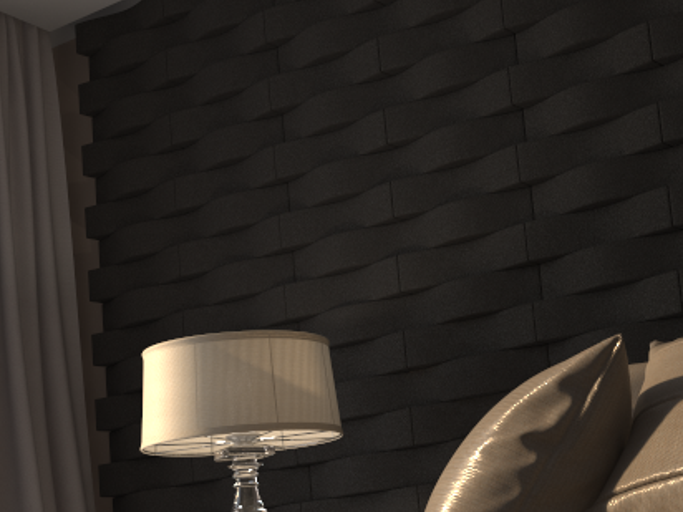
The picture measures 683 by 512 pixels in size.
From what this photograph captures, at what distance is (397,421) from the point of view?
12.3 feet

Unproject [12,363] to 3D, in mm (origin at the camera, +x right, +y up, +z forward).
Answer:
(-939, -314, 4322)

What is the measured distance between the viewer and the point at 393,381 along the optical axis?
3.79 meters

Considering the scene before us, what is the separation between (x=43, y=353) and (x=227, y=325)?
0.66 meters

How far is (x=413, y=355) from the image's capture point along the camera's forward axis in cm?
372

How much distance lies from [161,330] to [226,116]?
25.8 inches

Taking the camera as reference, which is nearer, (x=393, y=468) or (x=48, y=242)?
(x=393, y=468)

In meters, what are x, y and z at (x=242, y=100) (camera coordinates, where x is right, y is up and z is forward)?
(-0.28, 0.44, 4.28)

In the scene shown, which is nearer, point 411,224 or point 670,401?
point 670,401

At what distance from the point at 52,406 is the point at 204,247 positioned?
69 cm

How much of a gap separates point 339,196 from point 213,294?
532 mm

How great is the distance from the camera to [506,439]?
222cm

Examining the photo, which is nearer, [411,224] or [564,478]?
[564,478]

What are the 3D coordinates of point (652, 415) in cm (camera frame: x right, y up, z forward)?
(47, -24, 219)

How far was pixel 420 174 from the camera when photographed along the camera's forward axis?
12.5 feet

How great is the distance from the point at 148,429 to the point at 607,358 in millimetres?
1434

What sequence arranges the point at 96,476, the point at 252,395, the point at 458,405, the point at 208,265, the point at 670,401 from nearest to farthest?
the point at 670,401 < the point at 252,395 < the point at 458,405 < the point at 208,265 < the point at 96,476

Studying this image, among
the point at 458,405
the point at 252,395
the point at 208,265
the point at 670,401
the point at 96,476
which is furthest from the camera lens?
the point at 96,476

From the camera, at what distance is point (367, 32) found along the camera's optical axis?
4005 millimetres

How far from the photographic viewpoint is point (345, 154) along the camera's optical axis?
13.1 ft

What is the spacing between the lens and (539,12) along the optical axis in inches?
142

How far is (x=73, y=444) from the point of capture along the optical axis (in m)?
4.43

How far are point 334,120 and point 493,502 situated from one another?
1.98 metres
